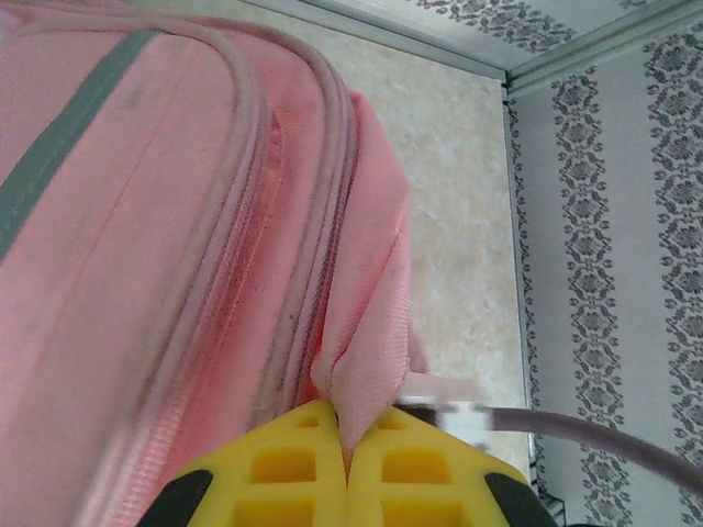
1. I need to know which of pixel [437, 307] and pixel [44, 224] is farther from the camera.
pixel [437, 307]
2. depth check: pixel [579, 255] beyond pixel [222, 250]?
yes
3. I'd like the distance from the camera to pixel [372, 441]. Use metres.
0.073
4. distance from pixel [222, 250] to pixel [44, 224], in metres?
0.067
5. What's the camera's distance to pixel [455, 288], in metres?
0.600
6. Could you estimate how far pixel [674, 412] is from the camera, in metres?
0.596
